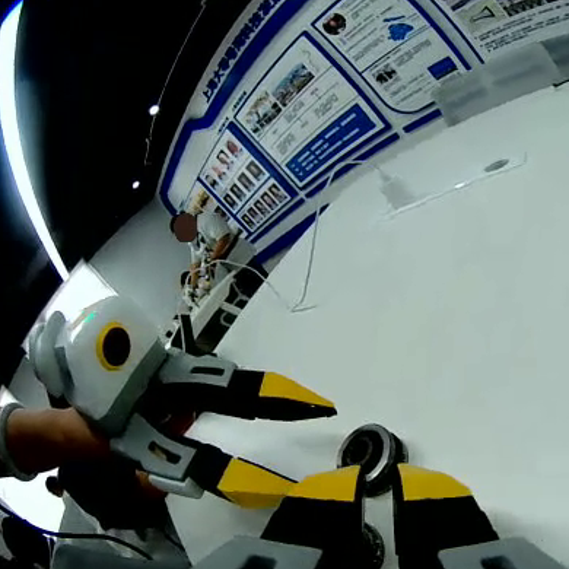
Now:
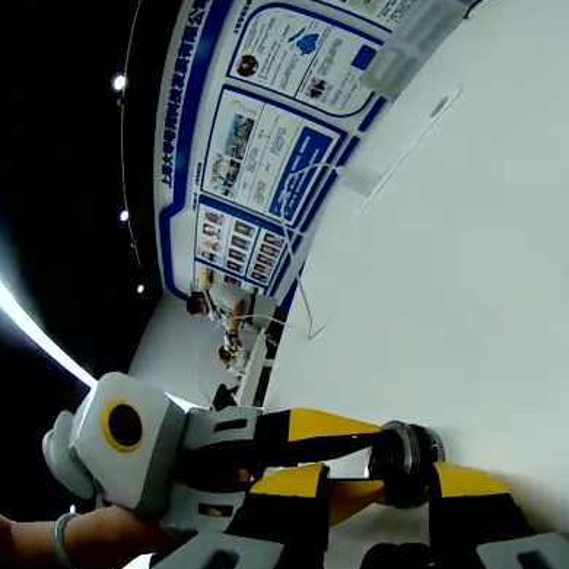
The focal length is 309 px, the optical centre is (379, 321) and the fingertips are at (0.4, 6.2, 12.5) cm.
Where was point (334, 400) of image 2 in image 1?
[297, 368]
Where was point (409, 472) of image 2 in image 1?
[382, 469]
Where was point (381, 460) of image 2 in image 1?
[358, 450]
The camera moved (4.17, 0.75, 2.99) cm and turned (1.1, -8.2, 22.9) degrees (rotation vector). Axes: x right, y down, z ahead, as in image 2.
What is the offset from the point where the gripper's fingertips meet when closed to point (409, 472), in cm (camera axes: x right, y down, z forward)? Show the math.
Match in image 1: (382, 469)
Lens distortion: large, but it has little effect on this depth
With the camera's turn undone = (382, 469) rotated by (-1.1, 8.2, -22.9) degrees = (487, 458)
Shift in x = 487 - 409 = 78 px
Pixels from centre = 487 - 379 = 108 px
Depth = (focal length × move right - pixels from centre × move ahead) / shift = (309 × 4.17 - 108 × 2.99) / 78 = (1288.53 - 322.92) / 78 = 965.61 / 78 = 12.4 cm
Right of the camera ≈ 1.3 cm
Down from the camera ≈ 6.7 cm
Offset = (right, down, depth) - fingertips = (1.3, 6.7, 12.4) - (0.4, 6.2, 12.5) = (0.9, 0.5, -0.1) cm
Is that point where the fingertips would close? yes
